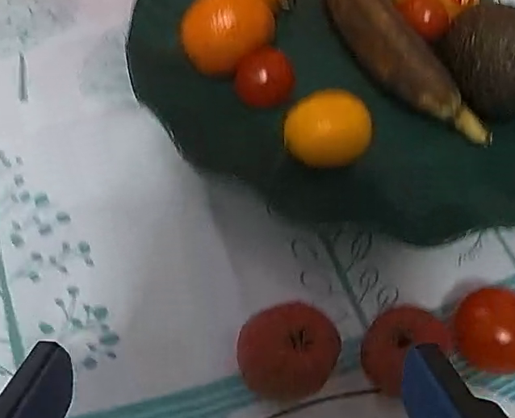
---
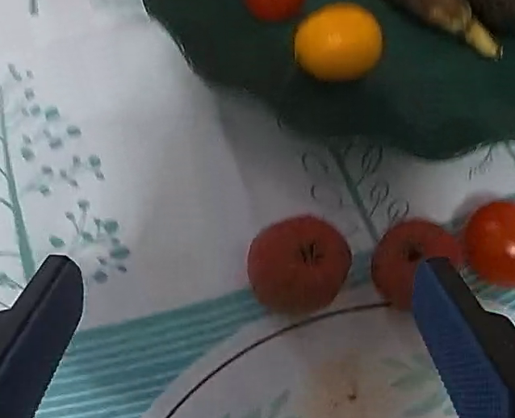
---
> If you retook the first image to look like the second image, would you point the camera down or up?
Down.
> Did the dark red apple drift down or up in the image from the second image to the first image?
Down.
